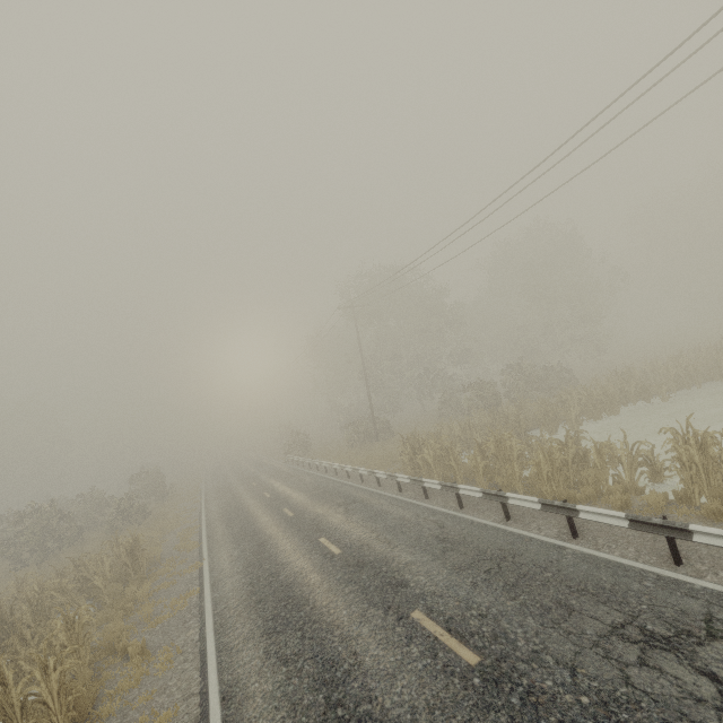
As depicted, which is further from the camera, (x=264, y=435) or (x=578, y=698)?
(x=264, y=435)

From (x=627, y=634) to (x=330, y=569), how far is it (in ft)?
22.0

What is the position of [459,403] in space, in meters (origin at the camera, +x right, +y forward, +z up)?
(8.30, 30.70, -3.60)

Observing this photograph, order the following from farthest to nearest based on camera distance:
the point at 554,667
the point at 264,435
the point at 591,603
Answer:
the point at 264,435 → the point at 591,603 → the point at 554,667

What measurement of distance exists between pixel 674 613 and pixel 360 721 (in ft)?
15.7

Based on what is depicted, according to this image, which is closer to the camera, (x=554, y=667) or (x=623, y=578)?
(x=554, y=667)

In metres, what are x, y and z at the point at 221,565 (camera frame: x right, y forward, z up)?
(-4.88, 12.64, -7.13)

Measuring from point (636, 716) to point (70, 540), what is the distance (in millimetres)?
29272

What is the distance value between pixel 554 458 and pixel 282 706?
8.82 m

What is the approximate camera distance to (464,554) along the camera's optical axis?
338 inches

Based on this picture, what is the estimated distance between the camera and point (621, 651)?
193 inches

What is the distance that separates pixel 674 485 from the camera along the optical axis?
11031 mm

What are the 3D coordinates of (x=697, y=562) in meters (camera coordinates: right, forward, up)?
(6.04, 6.49, -3.60)

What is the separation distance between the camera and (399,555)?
940 centimetres

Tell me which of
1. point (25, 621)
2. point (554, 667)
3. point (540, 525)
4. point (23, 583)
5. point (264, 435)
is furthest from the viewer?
point (264, 435)

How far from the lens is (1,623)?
11.7 meters

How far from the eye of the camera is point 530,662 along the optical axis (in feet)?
16.8

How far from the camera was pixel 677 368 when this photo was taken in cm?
2014

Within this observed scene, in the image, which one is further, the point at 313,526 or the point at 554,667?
the point at 313,526

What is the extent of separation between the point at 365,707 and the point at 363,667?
30.1 inches

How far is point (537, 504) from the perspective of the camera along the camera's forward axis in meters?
8.82
